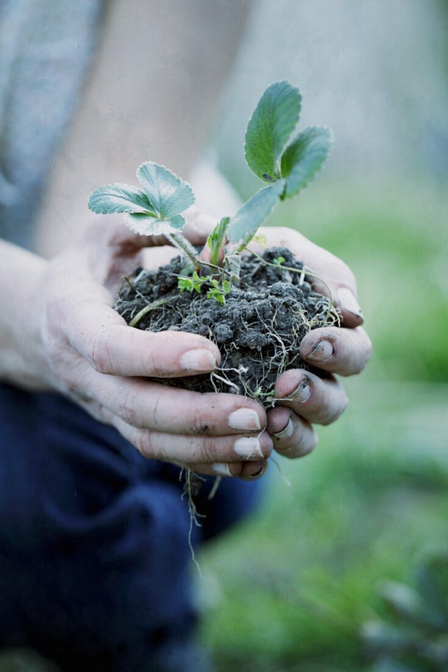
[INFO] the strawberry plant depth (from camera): 16.4 inches
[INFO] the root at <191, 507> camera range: 18.0 inches
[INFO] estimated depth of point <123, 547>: 22.1 inches
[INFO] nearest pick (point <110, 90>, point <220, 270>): Point <220, 270>
